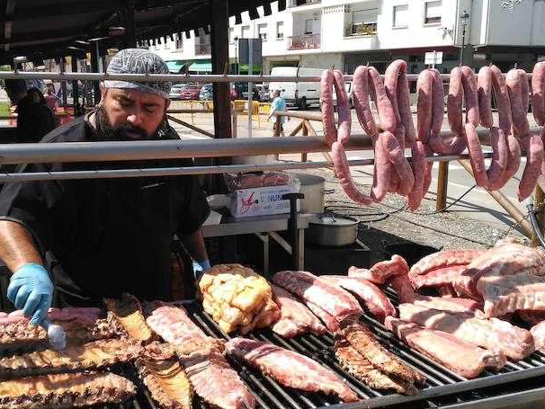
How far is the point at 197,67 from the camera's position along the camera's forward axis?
159ft

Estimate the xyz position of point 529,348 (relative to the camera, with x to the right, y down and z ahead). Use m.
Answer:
(0.99, 0.56, 2.30)

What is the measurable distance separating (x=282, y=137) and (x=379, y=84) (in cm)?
43

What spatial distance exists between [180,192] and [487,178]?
1543mm

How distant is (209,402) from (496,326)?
129 cm

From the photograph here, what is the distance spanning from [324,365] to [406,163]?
854 mm

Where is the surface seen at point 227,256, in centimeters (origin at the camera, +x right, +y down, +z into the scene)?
(-45, 53, 584)

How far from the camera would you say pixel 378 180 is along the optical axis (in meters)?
2.32

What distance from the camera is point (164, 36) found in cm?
1241

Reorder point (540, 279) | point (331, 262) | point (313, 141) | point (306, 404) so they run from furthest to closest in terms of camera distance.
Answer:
point (331, 262) > point (540, 279) > point (313, 141) > point (306, 404)

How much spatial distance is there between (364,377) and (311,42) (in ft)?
161

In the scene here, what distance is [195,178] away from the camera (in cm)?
316

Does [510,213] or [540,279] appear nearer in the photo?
[540,279]

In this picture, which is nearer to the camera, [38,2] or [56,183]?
[56,183]

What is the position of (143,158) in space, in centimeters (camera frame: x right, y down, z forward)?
(-44, -16, 197)

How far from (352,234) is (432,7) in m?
33.7

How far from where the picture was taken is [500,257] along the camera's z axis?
9.63 ft

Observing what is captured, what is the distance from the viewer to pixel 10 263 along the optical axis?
7.39ft

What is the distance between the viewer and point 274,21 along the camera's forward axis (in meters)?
52.9

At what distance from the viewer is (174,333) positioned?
2.20 metres

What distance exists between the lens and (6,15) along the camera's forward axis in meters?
7.04

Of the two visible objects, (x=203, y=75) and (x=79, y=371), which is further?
(x=203, y=75)

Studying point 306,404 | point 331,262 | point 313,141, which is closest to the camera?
point 306,404
